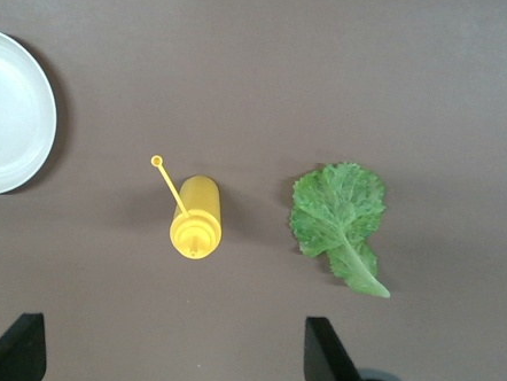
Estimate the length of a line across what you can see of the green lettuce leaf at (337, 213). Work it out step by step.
True size ~ 13.8 cm
Endpoints: (335, 166), (340, 278)
Size in the image = sqrt((340 - 335)**2 + (278 - 166)**2) = 112 px
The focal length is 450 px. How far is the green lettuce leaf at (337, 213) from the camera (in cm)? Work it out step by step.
Distance = focal length * true size / size in the image = 450 * 13.8 / 112 = 55.4 cm
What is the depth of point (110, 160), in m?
0.55
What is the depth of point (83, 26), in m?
0.51
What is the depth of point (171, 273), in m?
0.57
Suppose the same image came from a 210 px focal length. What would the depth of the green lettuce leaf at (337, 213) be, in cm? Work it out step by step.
Distance = focal length * true size / size in the image = 210 * 13.8 / 112 = 25.9 cm
